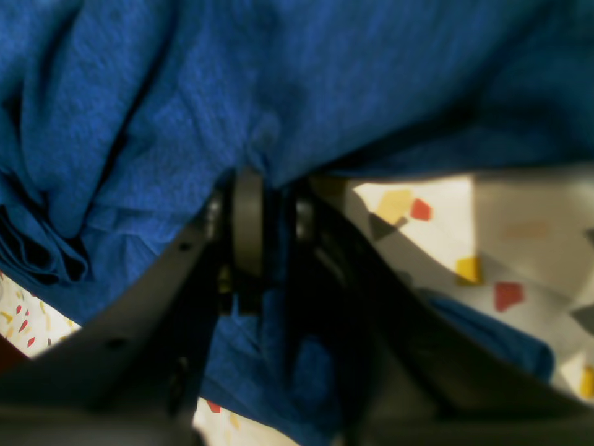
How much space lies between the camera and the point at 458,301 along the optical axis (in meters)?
0.09

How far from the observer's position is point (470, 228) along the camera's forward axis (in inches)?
3.31

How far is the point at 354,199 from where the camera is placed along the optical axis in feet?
0.30

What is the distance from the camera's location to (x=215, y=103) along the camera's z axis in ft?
0.34

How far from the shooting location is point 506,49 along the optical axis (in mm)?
65

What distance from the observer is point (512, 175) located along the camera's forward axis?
0.07 m

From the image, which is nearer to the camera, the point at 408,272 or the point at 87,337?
the point at 87,337

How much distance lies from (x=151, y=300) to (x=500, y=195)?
77 millimetres

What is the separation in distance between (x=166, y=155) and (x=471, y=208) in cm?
9.8

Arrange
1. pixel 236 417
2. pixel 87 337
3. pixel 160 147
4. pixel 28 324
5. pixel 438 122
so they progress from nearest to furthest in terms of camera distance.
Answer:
pixel 87 337 < pixel 438 122 < pixel 160 147 < pixel 236 417 < pixel 28 324

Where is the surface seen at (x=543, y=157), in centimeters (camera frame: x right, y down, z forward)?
(4.7, -1.3, 6.9)

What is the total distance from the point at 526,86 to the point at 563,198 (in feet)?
0.08

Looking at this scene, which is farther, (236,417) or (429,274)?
(236,417)

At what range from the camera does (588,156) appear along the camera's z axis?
0.07 m

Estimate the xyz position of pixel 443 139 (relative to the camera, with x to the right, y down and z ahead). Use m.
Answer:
(0.032, -0.018, 0.077)

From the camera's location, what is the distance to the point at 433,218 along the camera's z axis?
88 mm

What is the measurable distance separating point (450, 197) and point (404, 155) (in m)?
0.01

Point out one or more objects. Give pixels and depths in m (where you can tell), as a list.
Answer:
- t-shirt (244,81)
- table (554,248): 0.077 m
